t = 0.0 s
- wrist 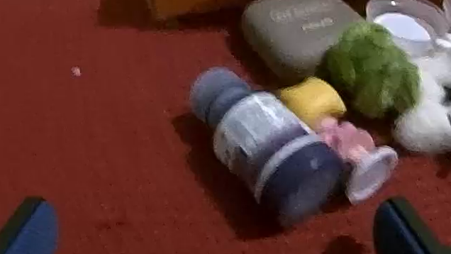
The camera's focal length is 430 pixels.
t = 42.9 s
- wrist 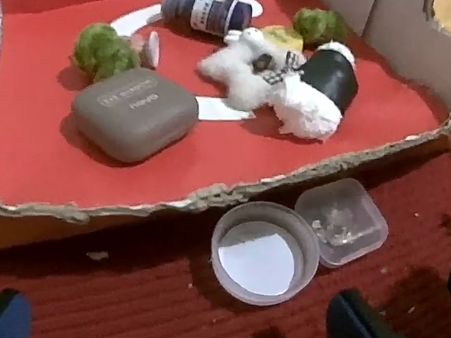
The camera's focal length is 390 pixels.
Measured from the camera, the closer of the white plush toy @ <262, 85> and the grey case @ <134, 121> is the grey case.
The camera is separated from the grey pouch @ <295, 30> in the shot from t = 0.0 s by 17.6 cm.
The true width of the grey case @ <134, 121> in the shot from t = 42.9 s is 4.8 cm.
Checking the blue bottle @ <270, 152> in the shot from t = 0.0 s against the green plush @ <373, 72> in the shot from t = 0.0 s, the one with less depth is the blue bottle.
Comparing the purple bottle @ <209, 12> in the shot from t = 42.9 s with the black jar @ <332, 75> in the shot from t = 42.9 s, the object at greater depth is the purple bottle.
